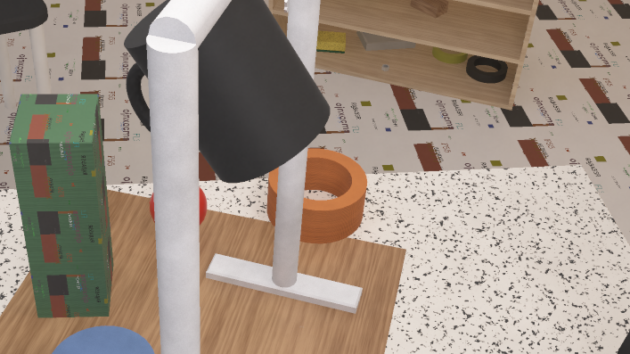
The range from the camera to the mug at column 242, row 90 is 57 cm.
Measured from the camera, the box at column 63, row 202 is 83 cm away.
The estimated depth of the point at column 153, row 53 from the camera is 47 cm.
From where the picture was taken, the point at column 463, row 17 is about 255 cm away.
The distance separating the mug at column 242, row 90 and the box at column 63, row 202 is roughly 32 cm.
The image puts the point at column 30, row 192 at a depth of 82 cm.
The distance from the camera to the point at column 115, row 233 is 102 cm.
The depth at the point at column 225, row 282 is 98 cm.
